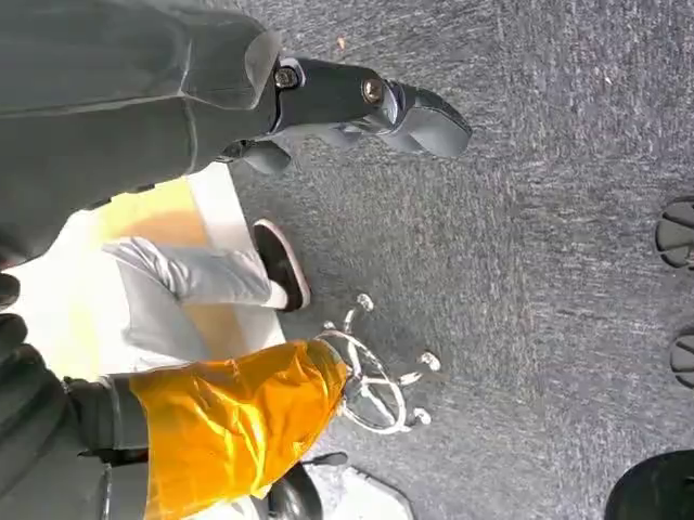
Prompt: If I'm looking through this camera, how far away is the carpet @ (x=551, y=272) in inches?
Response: 32.6 inches.

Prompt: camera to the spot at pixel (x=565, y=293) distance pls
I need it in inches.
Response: 32.6 inches.

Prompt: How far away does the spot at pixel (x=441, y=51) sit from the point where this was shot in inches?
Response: 30.6 inches.

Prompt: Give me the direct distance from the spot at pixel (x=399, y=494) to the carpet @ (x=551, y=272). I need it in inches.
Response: 46.6 inches.

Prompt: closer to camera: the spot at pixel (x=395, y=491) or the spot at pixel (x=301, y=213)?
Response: The spot at pixel (x=301, y=213).

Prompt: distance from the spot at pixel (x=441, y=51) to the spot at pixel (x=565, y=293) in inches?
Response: 18.6 inches.

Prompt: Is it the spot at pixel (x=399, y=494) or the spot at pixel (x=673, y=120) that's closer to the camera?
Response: The spot at pixel (x=673, y=120).

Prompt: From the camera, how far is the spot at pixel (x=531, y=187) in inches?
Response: 30.7 inches.

